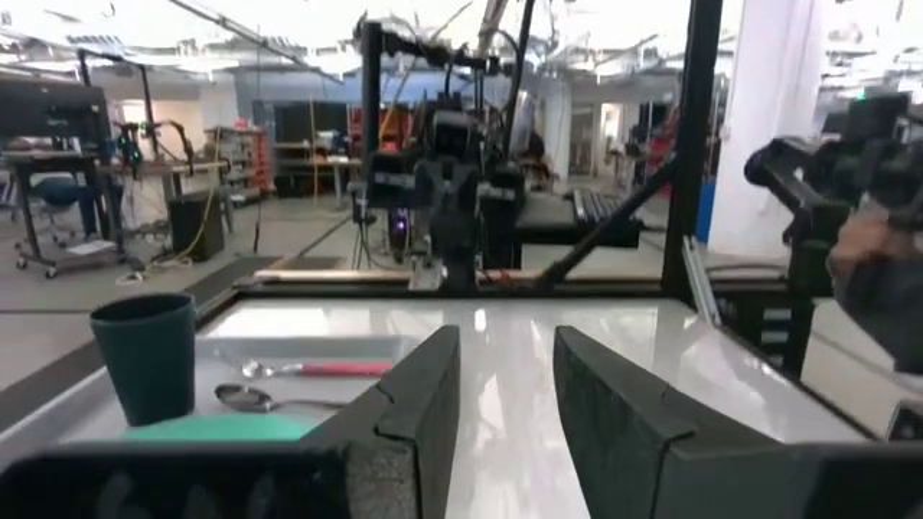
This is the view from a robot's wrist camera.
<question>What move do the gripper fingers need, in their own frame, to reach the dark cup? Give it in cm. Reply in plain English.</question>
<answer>The hand-frame displacement from the fingertips to the dark cup is 27.5 centimeters to the left, 15.5 centimeters down and 24.4 centimeters forward.</answer>
